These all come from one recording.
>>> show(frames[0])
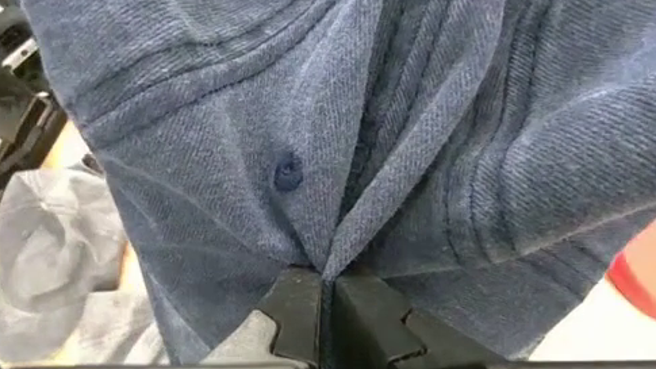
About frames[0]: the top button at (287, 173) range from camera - 11 centimetres
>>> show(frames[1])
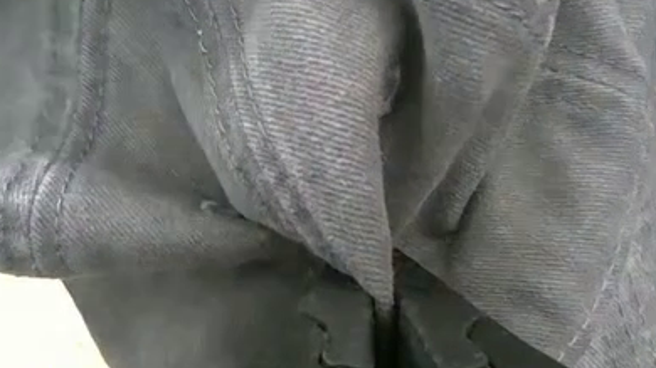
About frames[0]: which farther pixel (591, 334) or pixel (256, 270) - pixel (591, 334)
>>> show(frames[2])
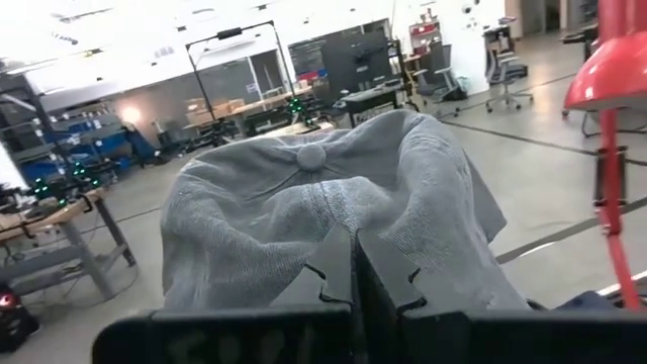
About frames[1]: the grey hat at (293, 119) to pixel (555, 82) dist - 6 centimetres
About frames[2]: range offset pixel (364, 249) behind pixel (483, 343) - 5 centimetres
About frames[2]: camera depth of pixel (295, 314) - 4 centimetres
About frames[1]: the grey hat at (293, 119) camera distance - 9 centimetres
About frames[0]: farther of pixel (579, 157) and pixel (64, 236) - pixel (64, 236)
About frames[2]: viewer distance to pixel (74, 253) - 212 centimetres
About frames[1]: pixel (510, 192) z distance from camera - 12 centimetres
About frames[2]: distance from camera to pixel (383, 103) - 284 centimetres
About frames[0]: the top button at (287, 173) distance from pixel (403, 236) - 3 centimetres
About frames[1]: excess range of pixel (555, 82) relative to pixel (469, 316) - 4 centimetres
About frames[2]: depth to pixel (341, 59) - 277 centimetres
